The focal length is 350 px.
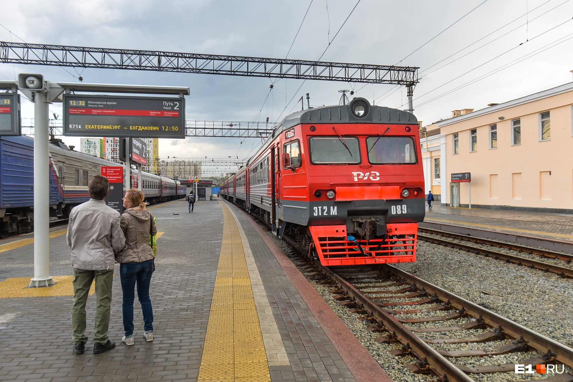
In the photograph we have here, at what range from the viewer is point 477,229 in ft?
41.6

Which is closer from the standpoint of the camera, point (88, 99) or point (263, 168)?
point (88, 99)

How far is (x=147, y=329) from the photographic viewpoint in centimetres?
365

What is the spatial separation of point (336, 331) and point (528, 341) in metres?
2.03

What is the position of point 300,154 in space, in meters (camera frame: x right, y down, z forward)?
(0.27, -0.68, 6.60)

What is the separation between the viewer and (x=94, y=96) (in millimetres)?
7238

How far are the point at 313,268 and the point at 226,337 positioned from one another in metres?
3.91

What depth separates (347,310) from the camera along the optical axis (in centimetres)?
499

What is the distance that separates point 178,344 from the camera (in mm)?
3588

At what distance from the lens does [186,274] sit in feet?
21.4

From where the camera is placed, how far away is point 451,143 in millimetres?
28594

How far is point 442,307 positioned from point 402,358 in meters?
1.62

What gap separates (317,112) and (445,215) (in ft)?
55.5

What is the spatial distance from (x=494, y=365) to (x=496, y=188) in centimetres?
2406

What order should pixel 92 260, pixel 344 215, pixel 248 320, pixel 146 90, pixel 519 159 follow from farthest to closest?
pixel 519 159 → pixel 146 90 → pixel 344 215 → pixel 248 320 → pixel 92 260

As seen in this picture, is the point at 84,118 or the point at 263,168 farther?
the point at 263,168

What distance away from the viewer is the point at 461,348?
382 centimetres

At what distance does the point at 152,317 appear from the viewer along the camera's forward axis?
364 centimetres

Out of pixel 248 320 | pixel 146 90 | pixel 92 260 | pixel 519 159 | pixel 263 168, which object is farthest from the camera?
pixel 519 159

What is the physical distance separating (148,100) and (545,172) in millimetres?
22312

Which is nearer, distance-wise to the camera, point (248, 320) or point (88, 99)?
point (248, 320)

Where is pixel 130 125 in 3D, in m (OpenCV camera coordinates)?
(-3.47, -1.45, 7.78)

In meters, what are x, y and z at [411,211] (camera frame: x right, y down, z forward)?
(2.37, 0.38, 6.65)
